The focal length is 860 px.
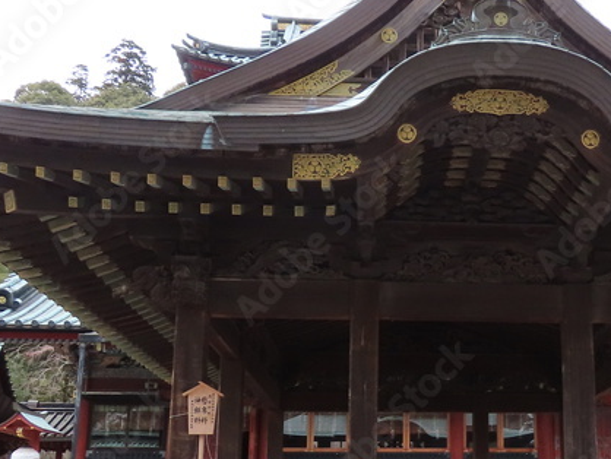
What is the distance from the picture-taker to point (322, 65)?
7.24 metres

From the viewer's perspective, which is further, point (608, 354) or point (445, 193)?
point (608, 354)

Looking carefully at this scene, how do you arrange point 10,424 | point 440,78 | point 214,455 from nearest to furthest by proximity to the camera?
1. point 440,78
2. point 214,455
3. point 10,424

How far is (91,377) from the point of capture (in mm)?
20596

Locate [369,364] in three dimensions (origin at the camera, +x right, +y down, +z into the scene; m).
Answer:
(0.52, 1.09, 6.89)

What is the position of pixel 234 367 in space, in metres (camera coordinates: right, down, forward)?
(-0.70, 1.42, 8.93)

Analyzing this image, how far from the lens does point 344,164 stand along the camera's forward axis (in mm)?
5961

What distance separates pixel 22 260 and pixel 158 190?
5.73 feet

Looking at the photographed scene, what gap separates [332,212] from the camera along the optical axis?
662 cm

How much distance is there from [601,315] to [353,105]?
114 inches

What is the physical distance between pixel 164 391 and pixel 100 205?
14187mm

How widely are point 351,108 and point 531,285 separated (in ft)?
7.95

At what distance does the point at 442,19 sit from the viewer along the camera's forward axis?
7.26m

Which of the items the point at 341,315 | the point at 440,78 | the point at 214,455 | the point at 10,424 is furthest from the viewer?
the point at 10,424

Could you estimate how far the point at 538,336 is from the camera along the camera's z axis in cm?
1006

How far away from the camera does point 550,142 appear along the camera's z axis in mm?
6013

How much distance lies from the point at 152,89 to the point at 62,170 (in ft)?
185

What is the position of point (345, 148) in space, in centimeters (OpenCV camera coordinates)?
(29, -55, 592)

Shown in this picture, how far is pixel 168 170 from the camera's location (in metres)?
6.12

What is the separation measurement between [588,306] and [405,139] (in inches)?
93.1

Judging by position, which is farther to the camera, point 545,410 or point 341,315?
point 545,410

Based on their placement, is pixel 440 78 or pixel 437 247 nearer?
pixel 440 78

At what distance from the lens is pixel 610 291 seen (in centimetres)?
693
